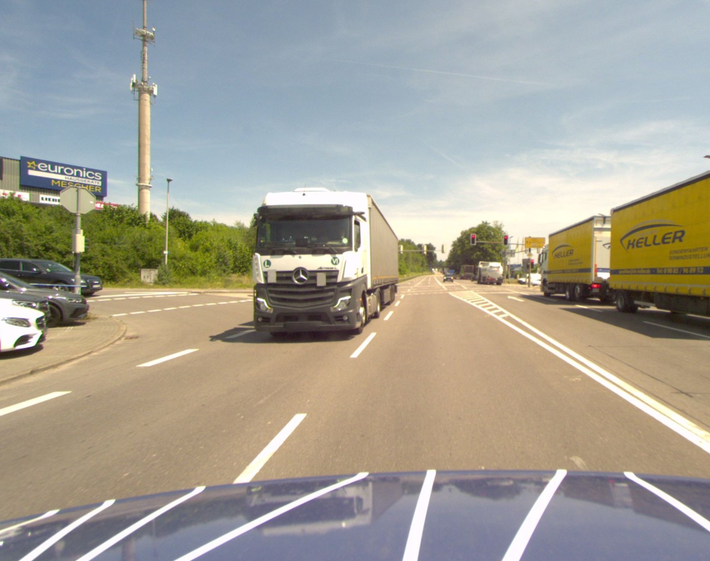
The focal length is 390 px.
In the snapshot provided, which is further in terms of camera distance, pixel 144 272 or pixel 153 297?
pixel 144 272

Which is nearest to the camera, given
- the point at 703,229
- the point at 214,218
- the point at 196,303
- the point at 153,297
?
the point at 703,229

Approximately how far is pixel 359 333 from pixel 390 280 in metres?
8.25

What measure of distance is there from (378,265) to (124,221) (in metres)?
29.4

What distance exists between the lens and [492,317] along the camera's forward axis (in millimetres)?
13314

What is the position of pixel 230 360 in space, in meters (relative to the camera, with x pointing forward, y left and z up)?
(8.58, 2.42, -1.64)

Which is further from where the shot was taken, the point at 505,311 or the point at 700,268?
the point at 505,311

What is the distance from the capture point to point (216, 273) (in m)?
40.5

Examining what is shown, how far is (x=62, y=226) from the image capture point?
34801 mm

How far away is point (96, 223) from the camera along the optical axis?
36.1 m

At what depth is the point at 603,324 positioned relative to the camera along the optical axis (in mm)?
10417

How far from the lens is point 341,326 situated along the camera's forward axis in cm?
918

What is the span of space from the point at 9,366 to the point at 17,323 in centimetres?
81

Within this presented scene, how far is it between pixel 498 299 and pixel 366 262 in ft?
43.7

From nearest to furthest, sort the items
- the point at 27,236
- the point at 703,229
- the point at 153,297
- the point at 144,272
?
1. the point at 703,229
2. the point at 153,297
3. the point at 27,236
4. the point at 144,272

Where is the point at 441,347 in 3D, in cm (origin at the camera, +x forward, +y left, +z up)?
(864, -204, -154)

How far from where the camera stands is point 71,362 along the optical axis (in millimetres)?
9065

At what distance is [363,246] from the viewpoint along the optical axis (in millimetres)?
10743

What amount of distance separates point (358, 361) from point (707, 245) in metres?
8.88

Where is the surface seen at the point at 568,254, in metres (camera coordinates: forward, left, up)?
(18.68, -11.39, 1.38)

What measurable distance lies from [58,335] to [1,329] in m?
4.27

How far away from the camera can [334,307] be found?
929 centimetres

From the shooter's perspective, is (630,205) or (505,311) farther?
(505,311)
